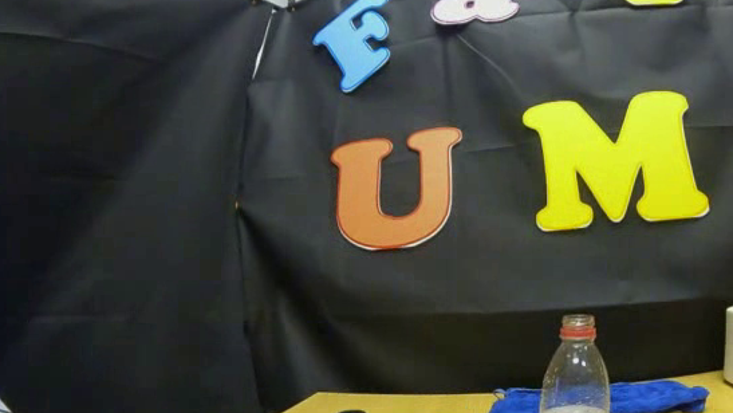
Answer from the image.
farther item, point x=610, y=258 vs point x=290, y=188: Point x=290, y=188.
farther of point x=626, y=111 and point x=264, y=368: Point x=264, y=368.
point x=627, y=14 camera range: 756mm.
viewer distance to point x=251, y=309: 977mm.
